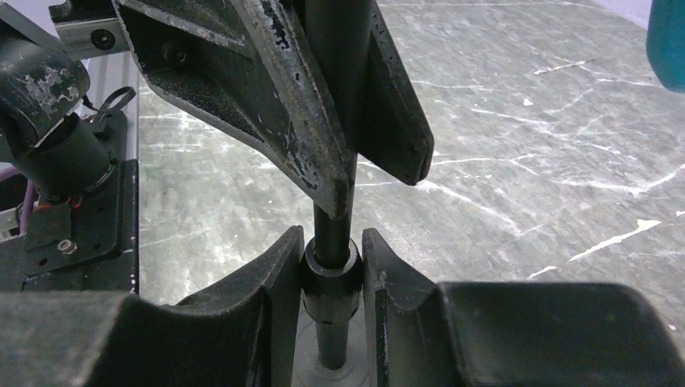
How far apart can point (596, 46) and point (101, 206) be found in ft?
2.078

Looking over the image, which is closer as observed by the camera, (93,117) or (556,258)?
(556,258)

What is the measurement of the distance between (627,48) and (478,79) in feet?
0.758

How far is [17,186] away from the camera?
0.345 meters

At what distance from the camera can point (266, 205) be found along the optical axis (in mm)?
324

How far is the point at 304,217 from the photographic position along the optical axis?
31.5 centimetres

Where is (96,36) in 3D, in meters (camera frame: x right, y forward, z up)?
(-0.075, 0.103, 0.046)

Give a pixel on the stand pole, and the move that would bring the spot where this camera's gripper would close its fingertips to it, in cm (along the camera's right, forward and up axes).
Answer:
(331,230), offset (0.0, -4.2, 0.7)

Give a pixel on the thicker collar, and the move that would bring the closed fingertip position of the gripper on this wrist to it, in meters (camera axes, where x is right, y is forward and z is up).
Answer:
[331, 261], offset (0.000, -0.031, -0.005)

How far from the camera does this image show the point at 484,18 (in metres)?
0.539

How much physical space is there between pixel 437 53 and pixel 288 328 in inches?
18.18

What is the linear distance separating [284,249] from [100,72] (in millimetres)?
504

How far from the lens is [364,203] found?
0.323 m

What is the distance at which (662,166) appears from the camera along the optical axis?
34.3 centimetres

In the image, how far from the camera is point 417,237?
0.982ft

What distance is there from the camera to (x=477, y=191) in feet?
1.080

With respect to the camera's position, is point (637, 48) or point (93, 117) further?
point (637, 48)

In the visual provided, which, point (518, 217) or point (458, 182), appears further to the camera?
point (458, 182)

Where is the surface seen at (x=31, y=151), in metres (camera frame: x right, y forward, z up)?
(-0.250, 0.273, 0.032)
